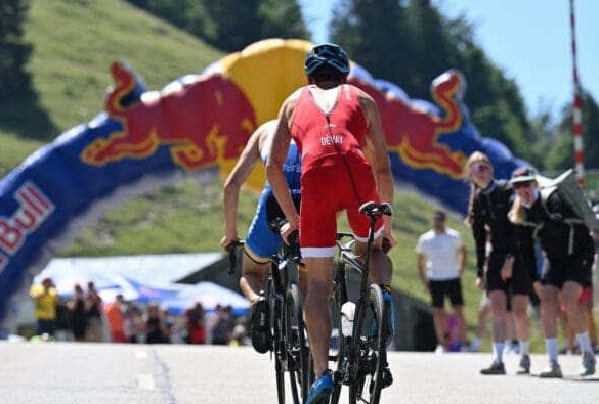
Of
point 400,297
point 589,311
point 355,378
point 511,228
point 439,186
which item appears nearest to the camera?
point 355,378

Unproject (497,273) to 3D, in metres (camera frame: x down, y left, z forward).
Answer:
(0.59, -1.62, 13.96)

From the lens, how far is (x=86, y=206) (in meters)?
27.0

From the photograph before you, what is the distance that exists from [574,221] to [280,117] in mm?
5148

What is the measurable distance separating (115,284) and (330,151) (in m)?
30.9

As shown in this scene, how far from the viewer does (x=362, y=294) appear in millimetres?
7927

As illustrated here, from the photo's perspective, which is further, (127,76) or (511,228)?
(127,76)

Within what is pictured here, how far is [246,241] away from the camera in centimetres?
914

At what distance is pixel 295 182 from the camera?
353 inches

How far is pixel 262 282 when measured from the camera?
9274 millimetres

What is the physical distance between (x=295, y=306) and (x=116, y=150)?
18.6 meters

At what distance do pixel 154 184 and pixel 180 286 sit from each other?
12.3m

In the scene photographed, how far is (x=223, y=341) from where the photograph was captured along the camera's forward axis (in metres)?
31.7

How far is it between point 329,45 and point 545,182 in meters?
5.12

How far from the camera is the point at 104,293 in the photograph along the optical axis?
38.3m

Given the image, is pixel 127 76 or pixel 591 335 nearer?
pixel 591 335

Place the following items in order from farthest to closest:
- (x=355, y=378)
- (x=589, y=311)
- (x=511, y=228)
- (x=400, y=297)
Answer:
1. (x=400, y=297)
2. (x=589, y=311)
3. (x=511, y=228)
4. (x=355, y=378)

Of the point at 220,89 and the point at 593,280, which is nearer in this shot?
the point at 593,280

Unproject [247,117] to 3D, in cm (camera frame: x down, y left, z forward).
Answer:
(-134, 82, 2673)

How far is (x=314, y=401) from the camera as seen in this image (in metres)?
7.95

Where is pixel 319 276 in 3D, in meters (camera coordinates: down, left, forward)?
(0.36, -0.10, 8.14)

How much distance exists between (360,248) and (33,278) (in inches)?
775

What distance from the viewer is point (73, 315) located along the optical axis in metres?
29.0
